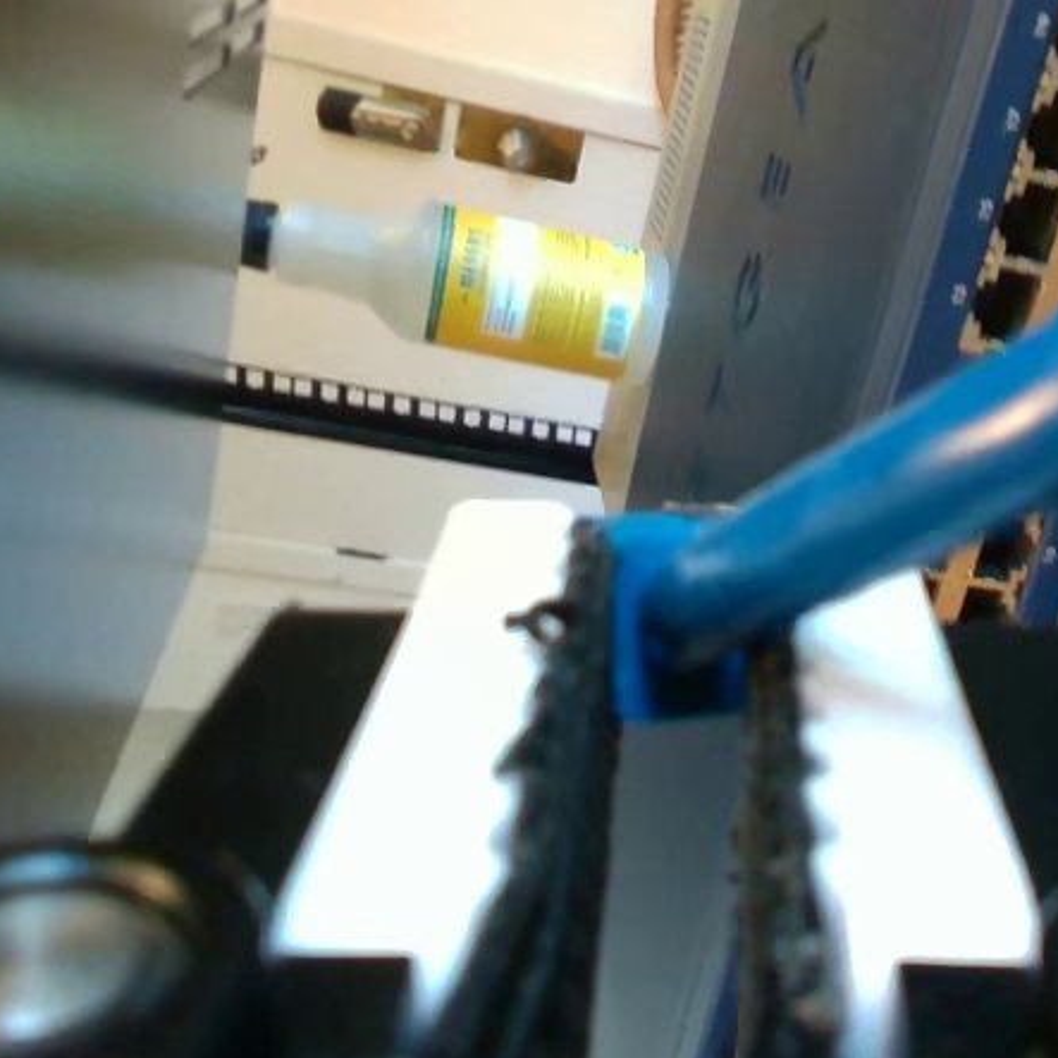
Prompt: I need the width of the yellow label.
Response: about 0.062 m

